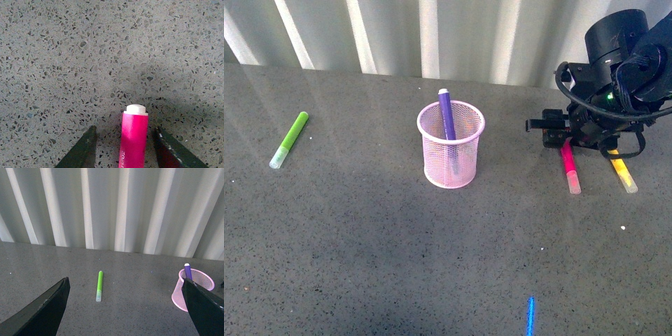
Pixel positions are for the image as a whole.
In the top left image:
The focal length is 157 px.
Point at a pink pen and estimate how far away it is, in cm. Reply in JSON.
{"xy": [133, 149], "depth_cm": 8.8}
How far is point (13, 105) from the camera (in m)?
0.106
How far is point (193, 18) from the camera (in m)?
0.102
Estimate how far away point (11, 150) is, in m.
0.105
